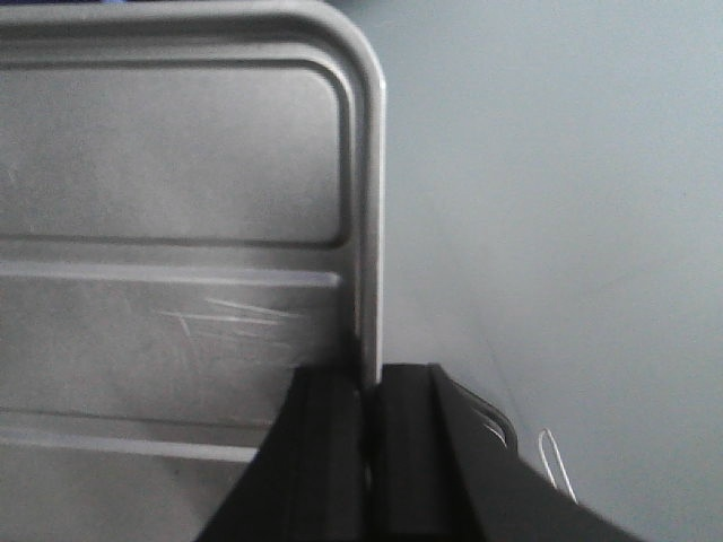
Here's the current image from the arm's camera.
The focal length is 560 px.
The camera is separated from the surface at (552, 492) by 7cm.
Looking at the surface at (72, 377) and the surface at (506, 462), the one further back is the surface at (72, 377).
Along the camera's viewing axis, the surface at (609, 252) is 91cm out.
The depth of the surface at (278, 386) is 12cm.
